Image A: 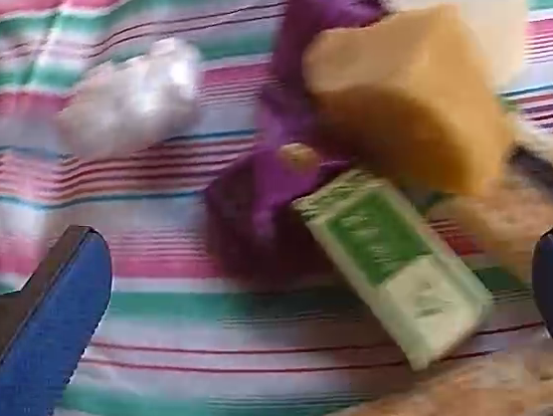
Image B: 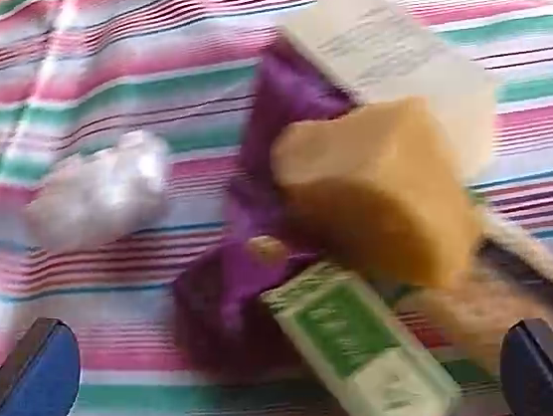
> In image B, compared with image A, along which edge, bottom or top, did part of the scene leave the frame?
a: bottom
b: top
a
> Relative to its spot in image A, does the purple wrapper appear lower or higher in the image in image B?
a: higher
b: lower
b
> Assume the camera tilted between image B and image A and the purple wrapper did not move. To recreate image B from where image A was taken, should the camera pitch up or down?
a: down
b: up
b
